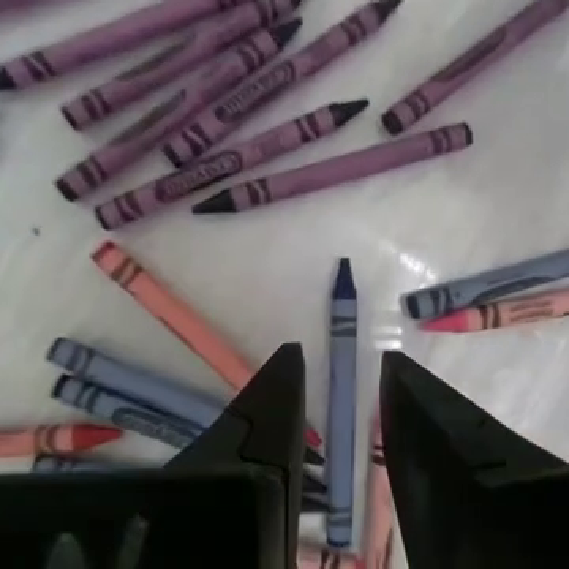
Question: The purple crayon located at 247,100: lateral and vertical shift needed to align the TCP? Answer in a sentence.
Answer: You point straight at the purple crayon located at 247,100 after moving 25mm left and 54mm up.

Question: I need to center on the blue crayon located at 429,302. Shift left or right? Answer in a sentence.
Answer: To bring the tool in line with the blue crayon located at 429,302, nudge it right.

Question: What's the z-distance of the blue crayon located at 429,302 from the camera? Answer in a sentence.
Answer: In this image, the depth of the blue crayon located at 429,302 is roughly 168mm.

Question: From the fingertips, how far forward (along the gripper axis) is the purple crayon located at 247,100? Answer in a sentence.
Answer: To be level with the purple crayon located at 247,100, the gripper must still advance 78mm.

